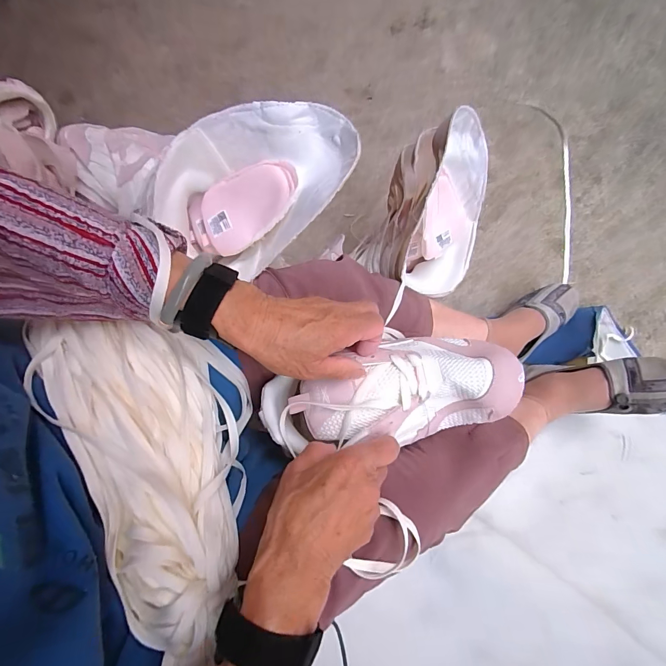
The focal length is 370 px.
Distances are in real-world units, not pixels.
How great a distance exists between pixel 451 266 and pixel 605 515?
0.506 meters

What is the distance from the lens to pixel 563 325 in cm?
65.2

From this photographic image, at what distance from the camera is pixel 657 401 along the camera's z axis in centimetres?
51.7

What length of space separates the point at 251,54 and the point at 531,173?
714mm

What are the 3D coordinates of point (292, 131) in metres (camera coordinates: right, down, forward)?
(-0.042, -0.209, 0.383)

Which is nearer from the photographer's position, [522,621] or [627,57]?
[522,621]

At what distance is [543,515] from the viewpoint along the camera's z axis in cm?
62.9

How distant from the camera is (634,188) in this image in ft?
2.515

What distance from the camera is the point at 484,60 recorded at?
84.0cm

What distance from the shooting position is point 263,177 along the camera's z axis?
40.7 cm

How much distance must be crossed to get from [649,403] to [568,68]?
751 millimetres

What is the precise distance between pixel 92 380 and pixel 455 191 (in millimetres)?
491

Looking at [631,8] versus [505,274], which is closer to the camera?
[505,274]

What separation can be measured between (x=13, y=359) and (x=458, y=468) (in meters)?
0.415

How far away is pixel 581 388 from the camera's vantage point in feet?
1.805

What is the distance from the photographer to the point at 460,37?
839 millimetres

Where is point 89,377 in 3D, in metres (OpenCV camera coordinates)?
(-0.202, 0.037, 0.307)

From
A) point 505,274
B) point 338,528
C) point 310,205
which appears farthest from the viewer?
point 505,274

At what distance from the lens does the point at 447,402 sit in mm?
355

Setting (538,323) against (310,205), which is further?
(538,323)

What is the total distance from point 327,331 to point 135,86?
936 millimetres

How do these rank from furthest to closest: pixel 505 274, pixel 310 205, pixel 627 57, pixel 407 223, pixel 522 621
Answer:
1. pixel 627 57
2. pixel 505 274
3. pixel 522 621
4. pixel 407 223
5. pixel 310 205

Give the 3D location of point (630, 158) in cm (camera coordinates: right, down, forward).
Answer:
(63.3, -37.0, 78.4)
